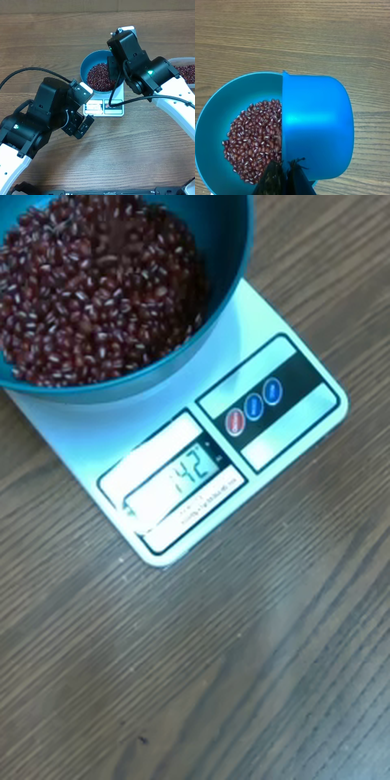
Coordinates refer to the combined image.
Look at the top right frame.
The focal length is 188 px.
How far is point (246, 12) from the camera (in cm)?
40.2
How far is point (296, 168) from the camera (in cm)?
8.2
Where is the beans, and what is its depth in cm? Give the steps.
Location: (253, 145)
Edges: (251, 183), (252, 104)
Size in pixels = sqrt((252 - 251)**2 + (183 - 104)**2) = 79 px
Actual size ~ 11.4 cm
Depth = focal length * actual size / size in pixels = 188 * 11.4 / 79 = 27.1 cm
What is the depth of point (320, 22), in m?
0.386
